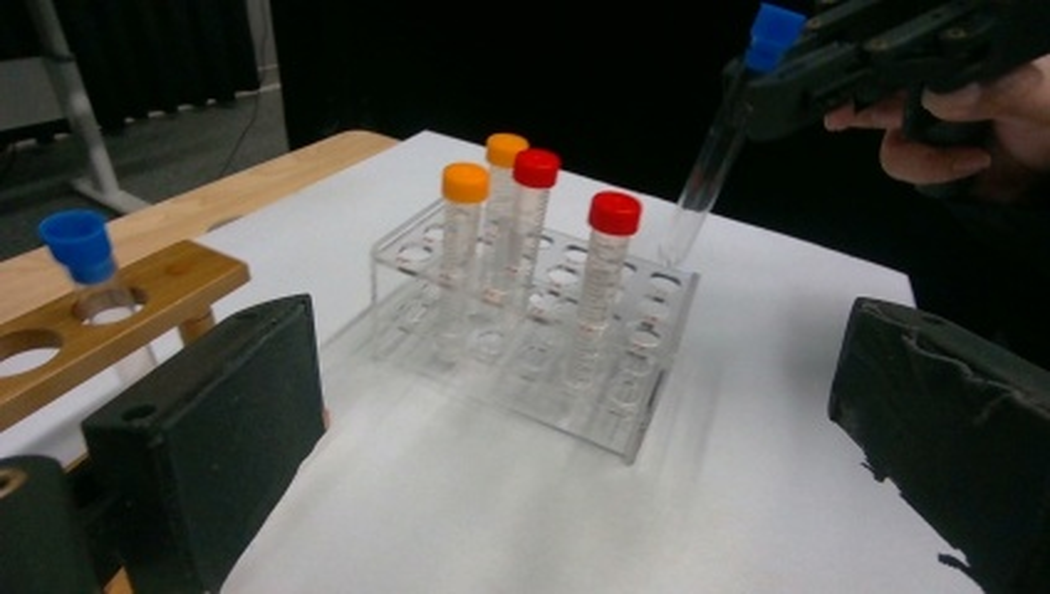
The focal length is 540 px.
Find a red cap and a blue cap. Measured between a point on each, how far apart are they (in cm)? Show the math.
Red cap: pixel (615, 216), depth ≈ 21.2 cm
Blue cap: pixel (75, 236), depth ≈ 16.4 cm
Gap across the image ≈ 17.5 cm
Depth gap = 21.2 - 16.4 = 4.8 cm
Total distance = √(gap across the image² + depth gap²) = √(17.5² + 4.8²) = 18.1 cm
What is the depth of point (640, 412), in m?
0.25
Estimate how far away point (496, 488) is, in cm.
24.8
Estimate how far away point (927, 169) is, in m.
0.25
